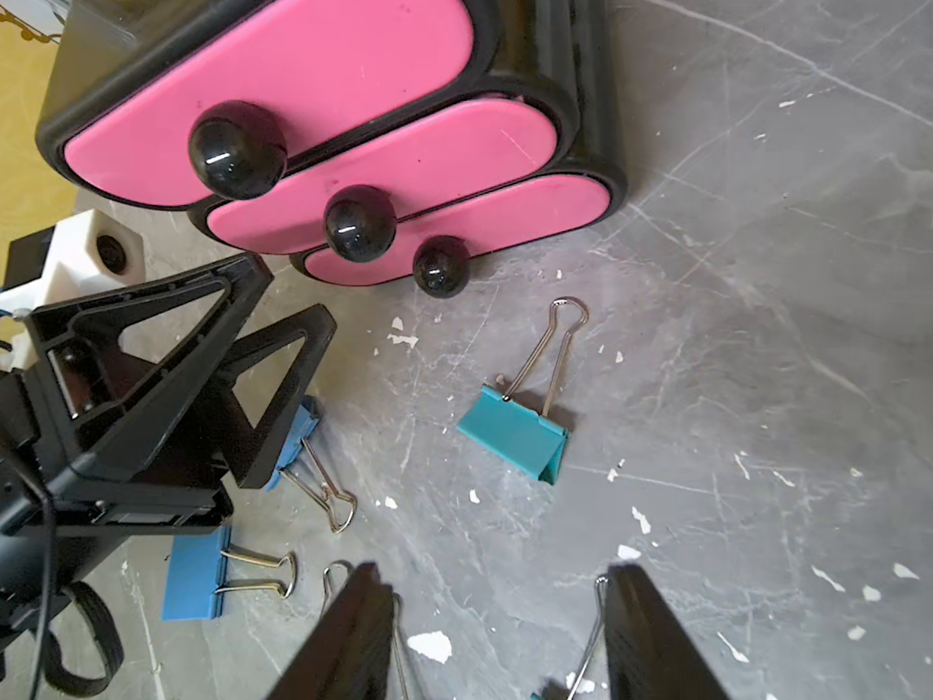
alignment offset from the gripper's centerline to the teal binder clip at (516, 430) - right: 1.3 cm, down: 9.0 cm
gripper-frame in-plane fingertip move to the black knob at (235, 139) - left: 8.2 cm, up: 4.7 cm
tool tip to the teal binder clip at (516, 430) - 16.9 cm
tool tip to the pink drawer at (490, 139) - 14.6 cm
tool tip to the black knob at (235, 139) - 14.6 cm
